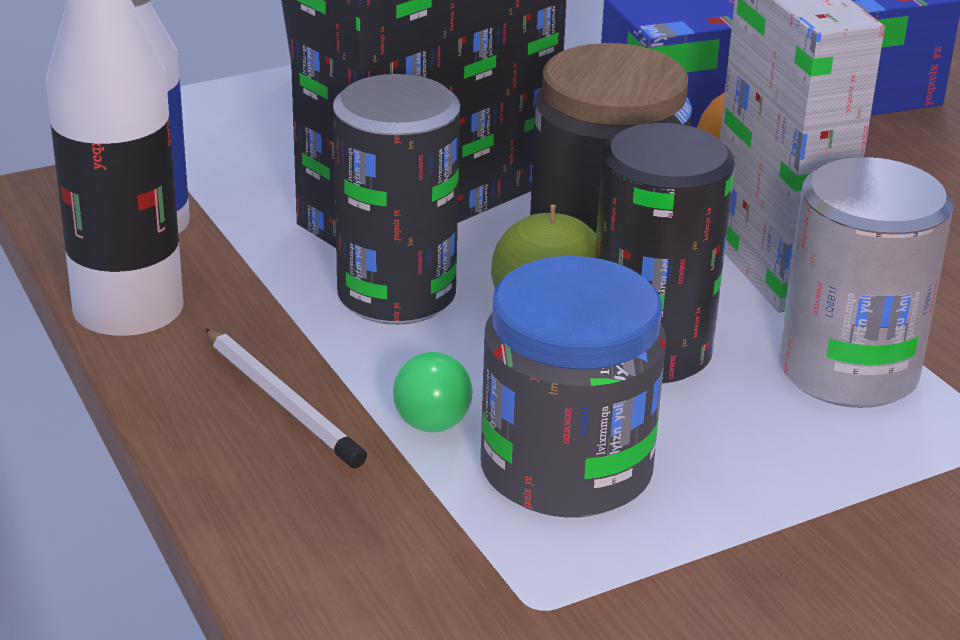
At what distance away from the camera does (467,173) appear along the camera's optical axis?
104.7cm

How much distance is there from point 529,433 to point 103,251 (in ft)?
0.863

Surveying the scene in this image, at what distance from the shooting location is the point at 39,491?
2118 mm

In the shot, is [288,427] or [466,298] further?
[466,298]

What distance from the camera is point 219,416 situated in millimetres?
891

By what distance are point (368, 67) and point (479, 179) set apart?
12.9 cm

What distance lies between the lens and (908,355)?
0.897 meters

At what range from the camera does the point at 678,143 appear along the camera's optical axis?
2.915 feet

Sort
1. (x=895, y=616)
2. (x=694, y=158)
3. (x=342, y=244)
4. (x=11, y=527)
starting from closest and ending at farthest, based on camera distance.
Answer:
(x=895, y=616), (x=694, y=158), (x=342, y=244), (x=11, y=527)

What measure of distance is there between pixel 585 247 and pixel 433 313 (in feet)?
0.302

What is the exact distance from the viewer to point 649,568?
2.630ft

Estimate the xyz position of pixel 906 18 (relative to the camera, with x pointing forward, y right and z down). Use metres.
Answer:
(1.165, 0.280, -0.198)

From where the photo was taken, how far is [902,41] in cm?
117.4

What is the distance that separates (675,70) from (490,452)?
0.275 metres

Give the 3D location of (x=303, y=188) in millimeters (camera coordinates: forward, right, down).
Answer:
(1034, -103, -77)

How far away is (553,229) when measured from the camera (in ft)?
3.089

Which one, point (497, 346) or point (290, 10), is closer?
point (497, 346)
